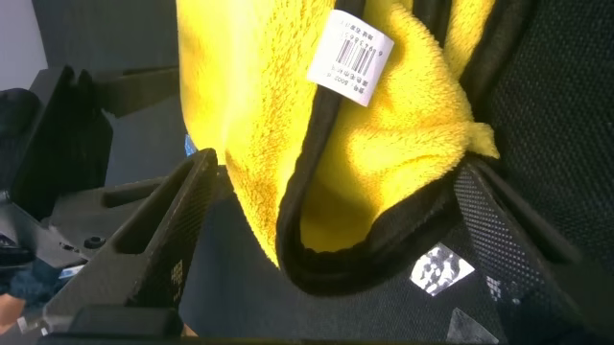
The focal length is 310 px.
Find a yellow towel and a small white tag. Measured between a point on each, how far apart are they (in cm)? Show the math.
Yellow towel: pixel (269, 144), depth ≈ 11.0 cm
Small white tag: pixel (350, 58), depth ≈ 9.6 cm
Difference in the image plane ≈ 3.6 cm
Depth difference = 11.0 − 9.6 = 1.4 cm
Straight-line distance = √(difference in the image plane² + depth difference²) = √(3.6² + 1.4²) = 3.9 cm
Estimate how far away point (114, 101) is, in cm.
19.5
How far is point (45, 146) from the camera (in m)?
0.14
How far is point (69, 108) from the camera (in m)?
0.17
